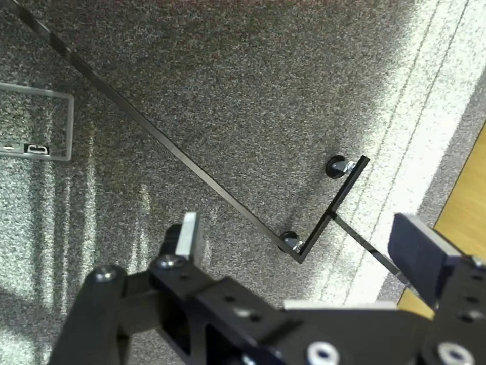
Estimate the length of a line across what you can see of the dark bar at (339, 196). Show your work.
Actual size ≈ 48.3 cm
Opposite edges: (298, 261), (366, 156)
Size in pixels = √((366 − 298)² + (261 − 156)²) = 125 px
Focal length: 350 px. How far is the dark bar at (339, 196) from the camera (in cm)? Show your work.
Distance = focal length × actual size / size in pixels = 350 × 48.3 / 125 = 135.2 cm
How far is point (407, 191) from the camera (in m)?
1.651
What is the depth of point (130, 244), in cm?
130.8
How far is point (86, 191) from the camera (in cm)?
116.8
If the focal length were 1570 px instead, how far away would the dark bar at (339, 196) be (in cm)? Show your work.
Distance = focal length × actual size / size in pixels = 1570 × 48.3 / 125 = 606.6 cm
